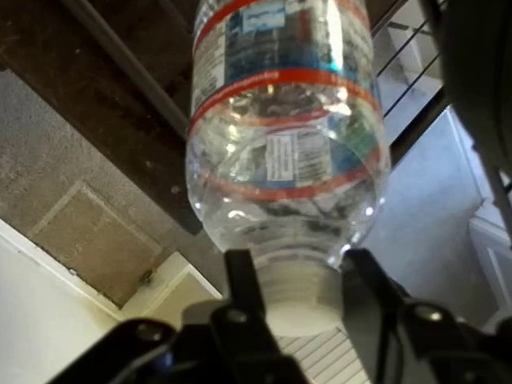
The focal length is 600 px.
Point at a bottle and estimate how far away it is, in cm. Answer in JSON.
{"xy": [288, 150], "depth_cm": 16.9}
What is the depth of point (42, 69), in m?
0.421
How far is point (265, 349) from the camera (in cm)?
11.5
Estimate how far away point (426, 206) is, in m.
2.292
